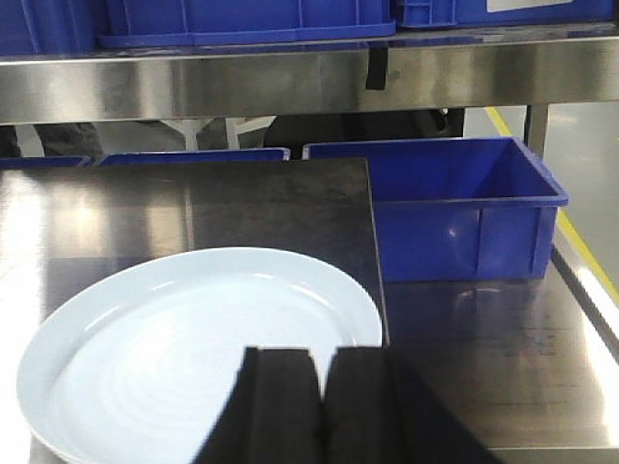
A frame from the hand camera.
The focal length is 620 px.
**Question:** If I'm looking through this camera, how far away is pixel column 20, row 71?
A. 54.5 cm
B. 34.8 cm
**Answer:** A. 54.5 cm

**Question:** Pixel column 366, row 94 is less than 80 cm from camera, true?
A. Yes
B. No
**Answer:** A. Yes

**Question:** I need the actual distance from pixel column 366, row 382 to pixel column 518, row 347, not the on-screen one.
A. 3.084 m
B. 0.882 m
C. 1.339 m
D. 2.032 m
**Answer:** B. 0.882 m

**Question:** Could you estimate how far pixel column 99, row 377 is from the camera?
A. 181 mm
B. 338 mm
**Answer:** B. 338 mm

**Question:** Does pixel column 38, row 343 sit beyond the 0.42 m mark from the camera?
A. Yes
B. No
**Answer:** B. No

